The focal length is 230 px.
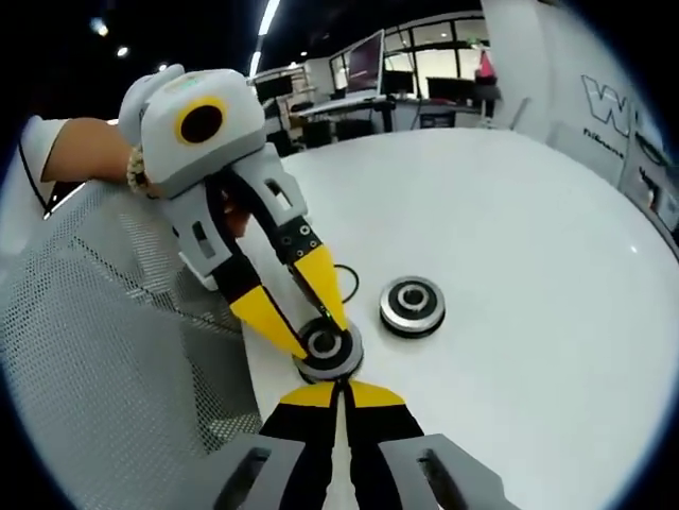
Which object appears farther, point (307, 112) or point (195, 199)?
point (307, 112)

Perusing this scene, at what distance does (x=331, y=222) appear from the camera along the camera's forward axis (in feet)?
0.81

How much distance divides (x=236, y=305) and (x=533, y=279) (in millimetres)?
230

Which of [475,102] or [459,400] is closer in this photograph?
[459,400]

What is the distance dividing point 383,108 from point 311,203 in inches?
23.03

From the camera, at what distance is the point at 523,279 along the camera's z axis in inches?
5.87

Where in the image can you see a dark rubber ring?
(413, 335)

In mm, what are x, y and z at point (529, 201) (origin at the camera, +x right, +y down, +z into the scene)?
(277, -100, 235)

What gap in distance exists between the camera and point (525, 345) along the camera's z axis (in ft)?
0.36

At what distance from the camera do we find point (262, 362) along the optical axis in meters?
0.14

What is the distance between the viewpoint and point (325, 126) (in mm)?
2820

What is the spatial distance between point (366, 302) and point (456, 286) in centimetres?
7.3

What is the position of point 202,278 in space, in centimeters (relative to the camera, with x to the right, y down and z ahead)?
(-7.9, 0.6, 10.9)

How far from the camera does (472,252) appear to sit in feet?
0.60

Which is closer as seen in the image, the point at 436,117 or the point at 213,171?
the point at 213,171

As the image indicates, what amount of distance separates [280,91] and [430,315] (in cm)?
362.4

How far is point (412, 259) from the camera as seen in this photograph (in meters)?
0.19

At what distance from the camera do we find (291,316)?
6.52 inches
